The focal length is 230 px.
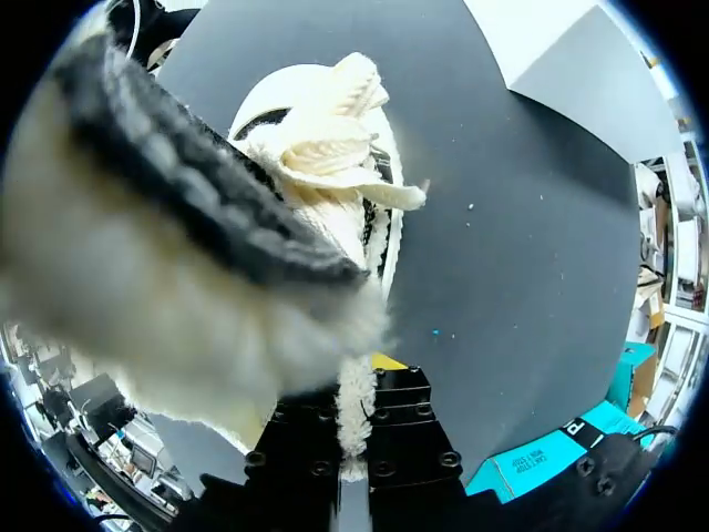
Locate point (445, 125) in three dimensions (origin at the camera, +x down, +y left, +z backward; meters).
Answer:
(-0.096, -0.062, -0.135)

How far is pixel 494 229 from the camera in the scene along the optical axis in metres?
0.141

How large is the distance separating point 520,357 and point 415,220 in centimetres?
14.5

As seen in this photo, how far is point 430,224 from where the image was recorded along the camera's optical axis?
14.0cm

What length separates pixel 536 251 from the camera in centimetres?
14.3

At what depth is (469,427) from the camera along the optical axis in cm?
15.2

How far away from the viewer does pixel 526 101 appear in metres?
0.132

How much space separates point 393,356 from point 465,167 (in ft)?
0.448

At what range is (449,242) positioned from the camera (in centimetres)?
14.2

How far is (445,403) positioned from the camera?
15.0cm

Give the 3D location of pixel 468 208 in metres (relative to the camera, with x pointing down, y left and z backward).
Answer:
(-0.036, -0.074, -0.140)

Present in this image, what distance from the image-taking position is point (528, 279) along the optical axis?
0.473 ft

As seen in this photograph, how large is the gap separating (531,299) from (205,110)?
30.4cm

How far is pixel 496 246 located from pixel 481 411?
141 mm
